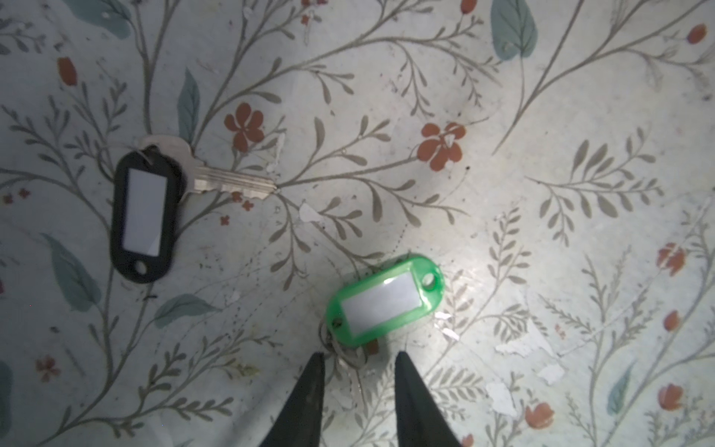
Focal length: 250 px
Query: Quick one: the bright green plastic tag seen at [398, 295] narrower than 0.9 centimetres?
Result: nope
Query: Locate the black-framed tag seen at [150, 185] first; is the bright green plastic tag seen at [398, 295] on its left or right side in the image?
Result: right
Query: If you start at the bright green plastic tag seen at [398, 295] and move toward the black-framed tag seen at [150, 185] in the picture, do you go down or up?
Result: up
